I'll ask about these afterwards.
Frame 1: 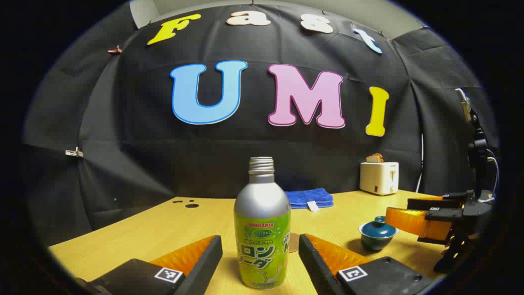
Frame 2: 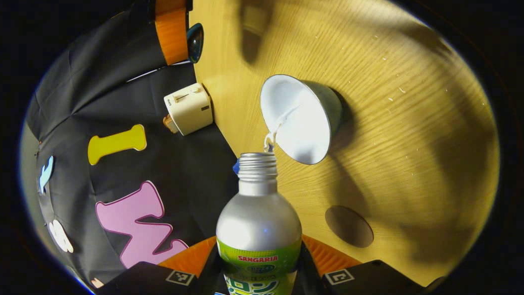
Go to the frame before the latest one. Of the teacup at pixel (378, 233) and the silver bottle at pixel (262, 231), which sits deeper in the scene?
teacup
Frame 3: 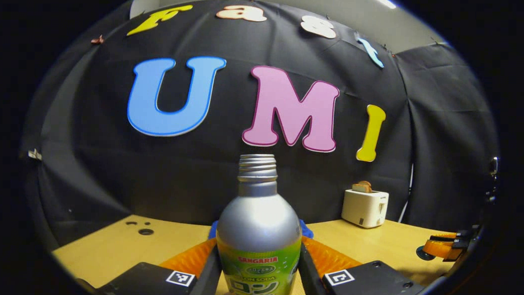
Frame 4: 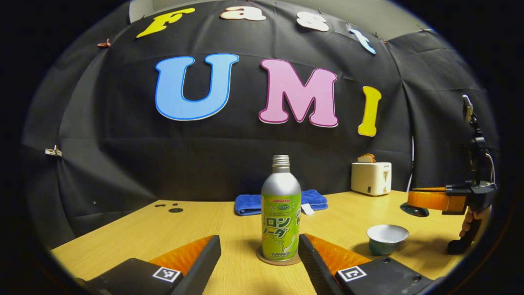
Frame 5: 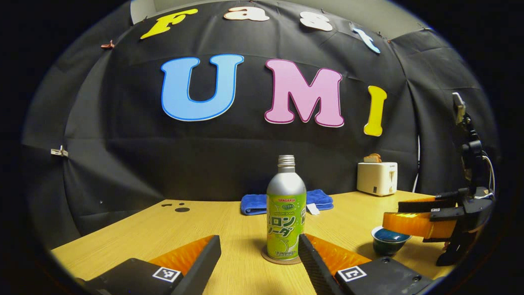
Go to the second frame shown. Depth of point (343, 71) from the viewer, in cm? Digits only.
12.5
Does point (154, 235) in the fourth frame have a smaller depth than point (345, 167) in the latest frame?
yes
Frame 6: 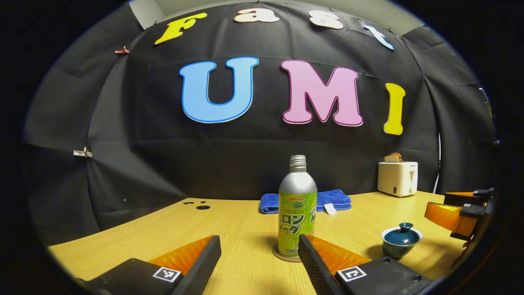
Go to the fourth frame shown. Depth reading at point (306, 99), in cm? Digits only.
61.5
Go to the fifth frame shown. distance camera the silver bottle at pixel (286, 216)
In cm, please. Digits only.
21.3
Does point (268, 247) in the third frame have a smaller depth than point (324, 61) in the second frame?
yes
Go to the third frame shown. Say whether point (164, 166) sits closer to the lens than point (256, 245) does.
no
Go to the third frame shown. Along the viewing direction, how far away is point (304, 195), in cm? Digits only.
55.6
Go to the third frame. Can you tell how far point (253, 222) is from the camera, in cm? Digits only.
8.2
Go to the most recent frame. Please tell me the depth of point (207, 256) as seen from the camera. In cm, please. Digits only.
9.1
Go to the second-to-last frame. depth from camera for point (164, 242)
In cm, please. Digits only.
25.0
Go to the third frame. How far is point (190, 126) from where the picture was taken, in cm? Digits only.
43.7
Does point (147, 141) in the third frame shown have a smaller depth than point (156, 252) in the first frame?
no
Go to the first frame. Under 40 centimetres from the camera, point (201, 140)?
no
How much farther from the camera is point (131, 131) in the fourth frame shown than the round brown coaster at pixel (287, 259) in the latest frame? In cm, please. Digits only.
25.5
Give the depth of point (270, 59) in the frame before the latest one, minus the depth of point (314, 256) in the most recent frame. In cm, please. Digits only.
48.4
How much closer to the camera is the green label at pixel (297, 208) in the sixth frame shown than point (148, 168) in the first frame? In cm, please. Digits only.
35.8
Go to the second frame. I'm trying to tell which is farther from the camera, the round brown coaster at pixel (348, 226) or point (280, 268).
round brown coaster at pixel (348, 226)
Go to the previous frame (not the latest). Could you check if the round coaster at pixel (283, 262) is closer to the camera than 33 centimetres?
yes
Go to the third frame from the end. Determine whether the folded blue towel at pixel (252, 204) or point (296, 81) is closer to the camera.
folded blue towel at pixel (252, 204)
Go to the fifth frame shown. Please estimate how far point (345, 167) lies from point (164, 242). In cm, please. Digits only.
76.1
